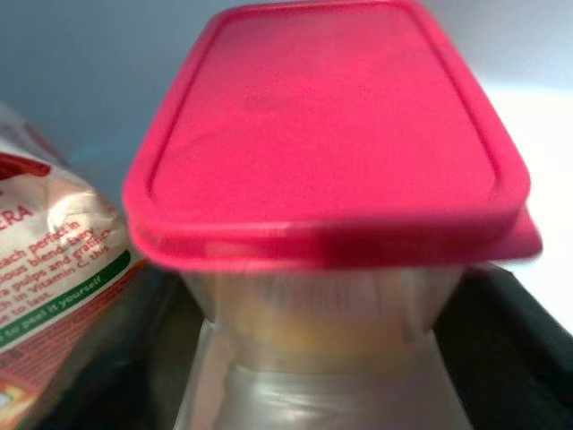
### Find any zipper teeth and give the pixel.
I can't find the zipper teeth in this picture.

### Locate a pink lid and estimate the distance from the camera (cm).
<326, 134>, 5.8 cm

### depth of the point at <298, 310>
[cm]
The point at <298, 310> sits about 7.2 cm away.

